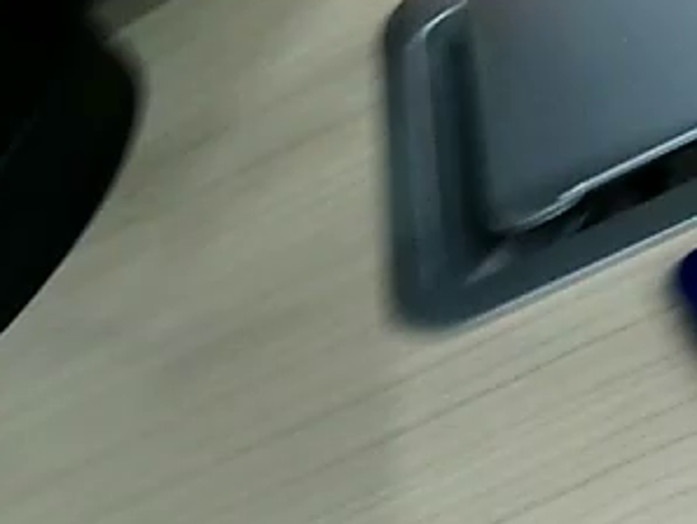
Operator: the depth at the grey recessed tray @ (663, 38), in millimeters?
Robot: Around 247 mm.
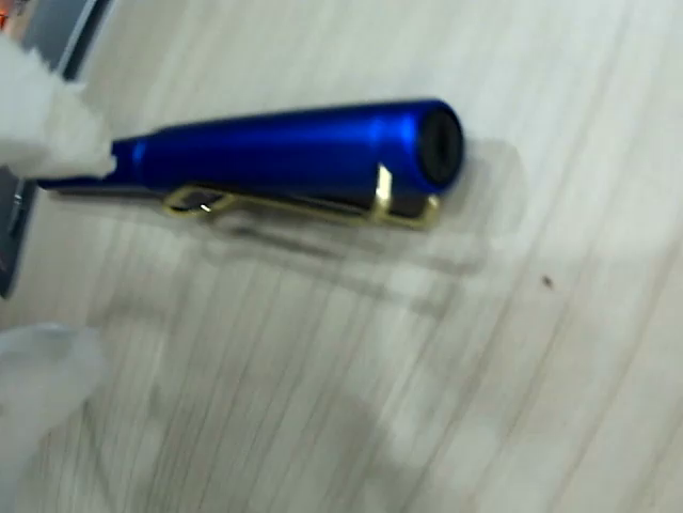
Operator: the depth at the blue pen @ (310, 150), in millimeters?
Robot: Around 83 mm.
